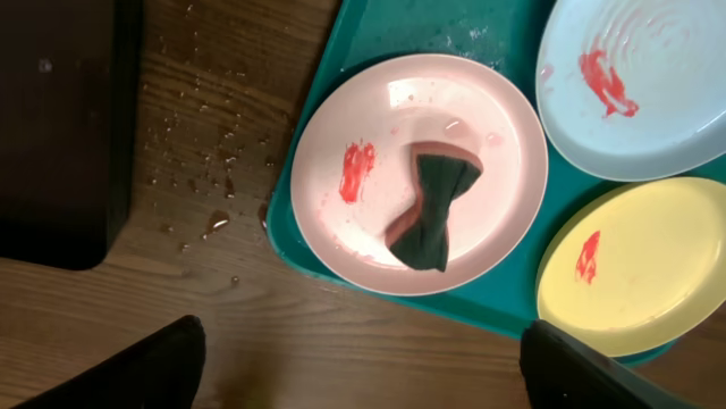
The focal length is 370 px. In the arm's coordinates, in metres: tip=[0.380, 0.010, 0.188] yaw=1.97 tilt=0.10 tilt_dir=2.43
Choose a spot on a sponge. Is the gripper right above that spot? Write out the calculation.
Sponge: pixel (447, 168)
Where the gripper would land: (341, 147)
Offset right in the picture ≈ 0.070 m
Offset up in the picture ≈ -0.008 m
Picture right, in the arm's axes = (cos(yaw), sin(yaw)) = (cos(1.97), sin(1.97)) = (-0.389, 0.921)
Picture up, in the arm's axes = (-sin(yaw), cos(yaw)) = (-0.921, -0.389)
Move = offset right × picture right + offset up × picture up = 0.070 × (-0.389, 0.921) + (-0.008) × (-0.921, -0.389) = (-0.020, 0.068) m
New position = tip + move = (0.380, 0.010) + (-0.020, 0.068) = (0.360, 0.078) m
Length of the move = √((-0.020)² + 0.068²) = 0.071 m
Lined up (within 0.02 m)? 0.071 ≥ 0.02, so no
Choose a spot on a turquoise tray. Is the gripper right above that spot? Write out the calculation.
Turquoise tray: pixel (484, 30)
Where the gripper would land: (341, 147)
Offset right in the picture ≈ 0.096 m
Offset up in the picture ≈ 0.079 m
Picture right, in the arm's axes = (cos(yaw), sin(yaw)) = (cos(1.97), sin(1.97)) = (-0.389, 0.921)
Picture up, in the arm's axes = (-sin(yaw), cos(yaw)) = (-0.921, -0.389)
Move = offset right × picture right + offset up × picture up = 0.096 × (-0.389, 0.921) + 0.079 × (-0.921, -0.389) = (-0.110, 0.058) m
New position = tip + move = (0.380, 0.010) + (-0.110, 0.058) = (0.270, 0.068) m
Length of the move = √((-0.110)² + 0.058²) = 0.124 m
Lined up (within 0.02 m)? 0.124 ≥ 0.02, so no
